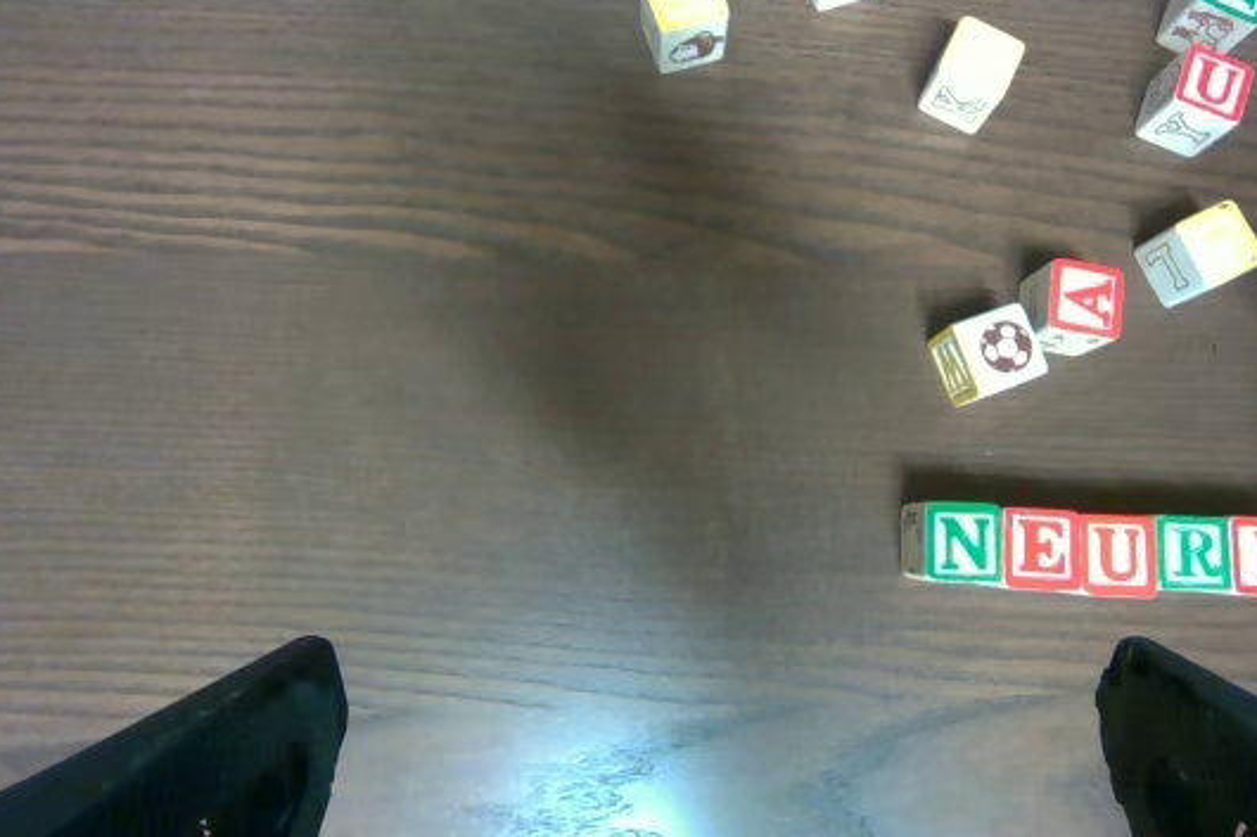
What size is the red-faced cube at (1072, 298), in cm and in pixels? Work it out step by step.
Real span ≈ 3.8 cm
Endpoints: (1072, 259), (1072, 354)
Span in pixels = 354 - 259 = 95 px
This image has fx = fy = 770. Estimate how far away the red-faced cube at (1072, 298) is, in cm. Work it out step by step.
Depth = focal length × real span / span in pixels = 770 × 3.8 / 95 = 30.8 cm
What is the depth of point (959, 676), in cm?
30.7
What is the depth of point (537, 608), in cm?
29.9
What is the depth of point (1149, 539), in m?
0.29
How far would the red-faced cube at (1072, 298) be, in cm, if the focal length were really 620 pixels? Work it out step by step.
Depth = focal length × real span / span in pixels = 620 × 3.8 / 95 = 24.8 cm
